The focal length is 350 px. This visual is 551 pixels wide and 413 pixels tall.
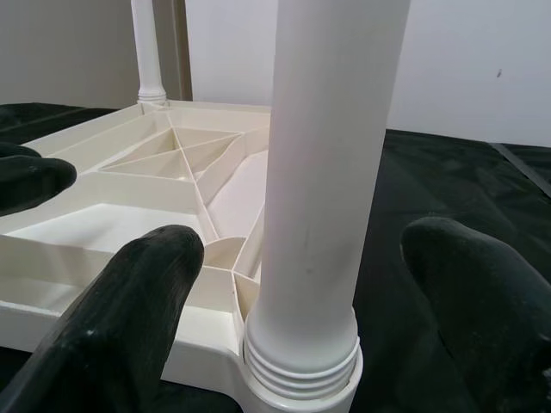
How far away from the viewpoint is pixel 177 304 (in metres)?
0.082

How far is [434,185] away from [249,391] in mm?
345

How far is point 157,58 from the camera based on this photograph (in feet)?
1.938

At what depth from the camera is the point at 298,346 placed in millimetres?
136

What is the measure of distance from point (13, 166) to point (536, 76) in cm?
63.8

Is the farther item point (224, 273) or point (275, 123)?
point (224, 273)

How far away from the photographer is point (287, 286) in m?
0.128

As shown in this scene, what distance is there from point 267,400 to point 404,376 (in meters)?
0.068

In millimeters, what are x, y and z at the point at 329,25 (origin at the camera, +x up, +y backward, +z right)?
(47, -94, 14)

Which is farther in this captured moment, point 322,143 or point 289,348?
point 289,348

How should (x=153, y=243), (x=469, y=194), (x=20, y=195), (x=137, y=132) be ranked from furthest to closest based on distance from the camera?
(x=137, y=132), (x=469, y=194), (x=20, y=195), (x=153, y=243)

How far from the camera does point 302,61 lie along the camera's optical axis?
3.90 inches

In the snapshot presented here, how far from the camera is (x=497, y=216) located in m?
0.339

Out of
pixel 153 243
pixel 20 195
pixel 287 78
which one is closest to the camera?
pixel 153 243

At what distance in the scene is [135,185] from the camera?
33.5 cm

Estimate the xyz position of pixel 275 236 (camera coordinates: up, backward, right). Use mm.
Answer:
(-12, -123, 0)

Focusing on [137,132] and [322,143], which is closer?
[322,143]

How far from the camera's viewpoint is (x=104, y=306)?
5.9 cm

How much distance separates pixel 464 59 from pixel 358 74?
0.536 meters

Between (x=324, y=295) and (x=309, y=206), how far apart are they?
3.7 cm

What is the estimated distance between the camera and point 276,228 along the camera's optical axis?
0.121 m

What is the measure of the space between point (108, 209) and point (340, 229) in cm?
28.3

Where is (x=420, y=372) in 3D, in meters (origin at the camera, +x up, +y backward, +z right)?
(-0.081, -0.165, 0.068)
